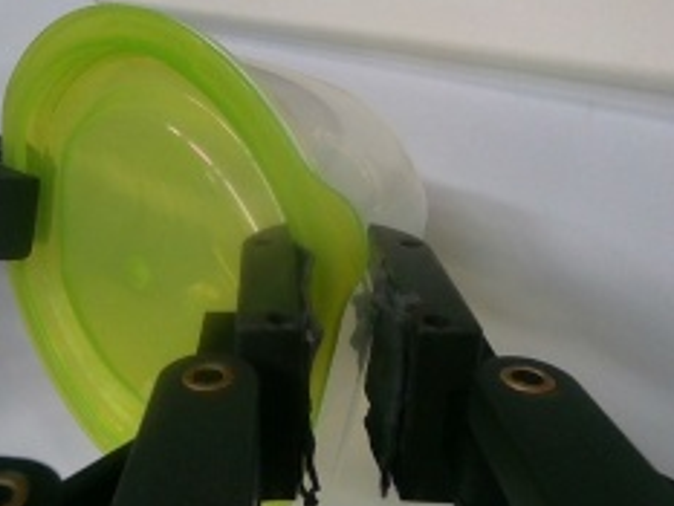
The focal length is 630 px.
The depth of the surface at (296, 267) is 91mm.
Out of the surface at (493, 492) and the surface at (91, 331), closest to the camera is the surface at (493, 492).
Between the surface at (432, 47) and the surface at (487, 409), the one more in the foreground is the surface at (487, 409).
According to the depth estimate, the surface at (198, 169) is 115mm from the camera.
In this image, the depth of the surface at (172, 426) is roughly 61mm.
